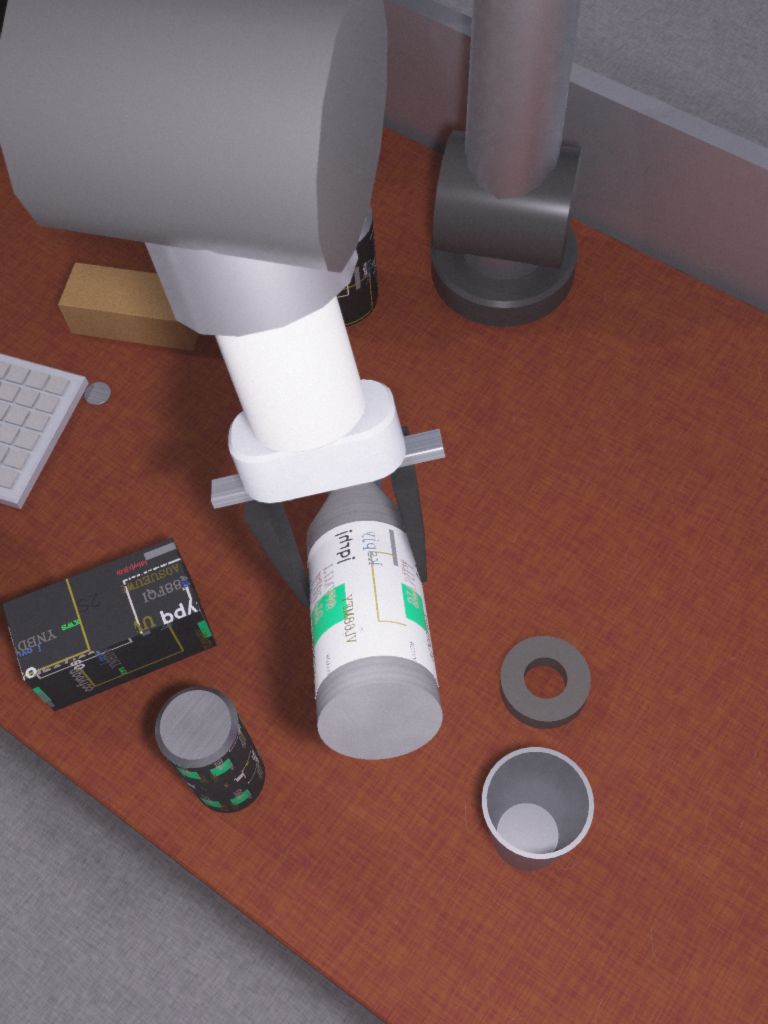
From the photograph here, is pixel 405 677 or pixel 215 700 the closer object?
pixel 405 677

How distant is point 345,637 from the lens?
51.6 cm

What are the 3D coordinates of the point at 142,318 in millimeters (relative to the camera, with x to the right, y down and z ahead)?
(-207, -166, 990)

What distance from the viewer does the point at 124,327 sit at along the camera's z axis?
1.01 metres

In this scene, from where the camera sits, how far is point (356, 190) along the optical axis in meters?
0.42

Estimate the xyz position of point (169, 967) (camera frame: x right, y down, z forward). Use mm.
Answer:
(-303, 644, 1631)

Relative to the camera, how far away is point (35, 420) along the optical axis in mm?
975

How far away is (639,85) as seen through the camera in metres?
2.37

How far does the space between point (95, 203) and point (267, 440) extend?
0.13 m

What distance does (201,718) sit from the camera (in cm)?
72.7

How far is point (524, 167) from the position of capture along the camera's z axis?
0.89 meters

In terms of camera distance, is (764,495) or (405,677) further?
(764,495)

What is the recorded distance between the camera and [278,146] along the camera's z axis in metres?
0.36

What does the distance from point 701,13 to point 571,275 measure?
5.788 feet

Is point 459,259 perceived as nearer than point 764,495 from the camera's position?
No

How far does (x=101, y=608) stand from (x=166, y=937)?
38.82 inches

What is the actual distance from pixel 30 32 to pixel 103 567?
52.9 cm
